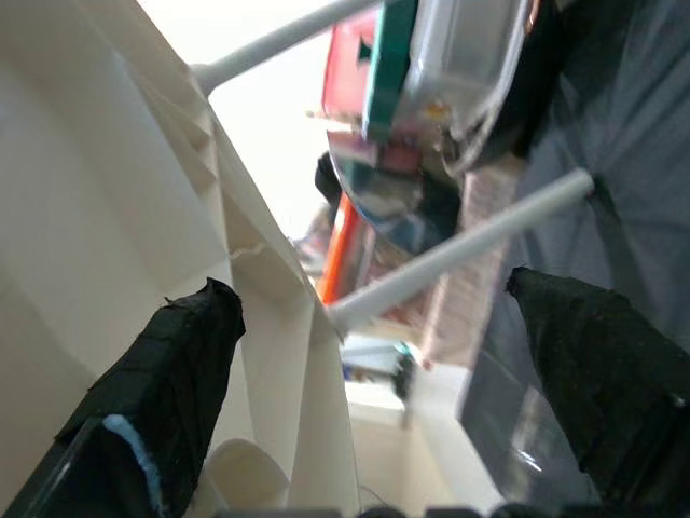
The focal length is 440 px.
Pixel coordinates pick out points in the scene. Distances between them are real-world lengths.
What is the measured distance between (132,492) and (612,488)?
74 millimetres

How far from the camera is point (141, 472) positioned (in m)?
0.064

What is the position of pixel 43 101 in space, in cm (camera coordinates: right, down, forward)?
(-11.9, -6.2, 16.9)

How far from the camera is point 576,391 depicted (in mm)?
77

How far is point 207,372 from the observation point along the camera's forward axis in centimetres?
8.2

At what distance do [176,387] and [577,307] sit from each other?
0.071 meters

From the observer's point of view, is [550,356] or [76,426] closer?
[76,426]

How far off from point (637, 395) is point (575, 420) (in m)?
0.015

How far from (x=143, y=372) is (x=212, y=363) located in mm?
22

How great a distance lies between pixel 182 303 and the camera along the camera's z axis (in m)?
0.083

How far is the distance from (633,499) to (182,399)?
0.073 meters

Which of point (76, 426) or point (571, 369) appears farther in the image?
point (571, 369)

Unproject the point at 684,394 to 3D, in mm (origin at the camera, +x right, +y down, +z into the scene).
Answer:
(45, 18, 56)

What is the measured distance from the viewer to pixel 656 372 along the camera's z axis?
0.206 feet

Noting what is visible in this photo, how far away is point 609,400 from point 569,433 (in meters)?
0.013

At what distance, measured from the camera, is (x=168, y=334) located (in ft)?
0.236

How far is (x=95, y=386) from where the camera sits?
64mm

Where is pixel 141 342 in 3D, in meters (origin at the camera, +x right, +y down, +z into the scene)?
(-0.034, 0.014, 0.071)

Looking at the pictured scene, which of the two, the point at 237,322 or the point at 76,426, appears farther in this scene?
the point at 237,322

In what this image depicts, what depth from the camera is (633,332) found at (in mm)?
69

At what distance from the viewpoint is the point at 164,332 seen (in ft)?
0.238
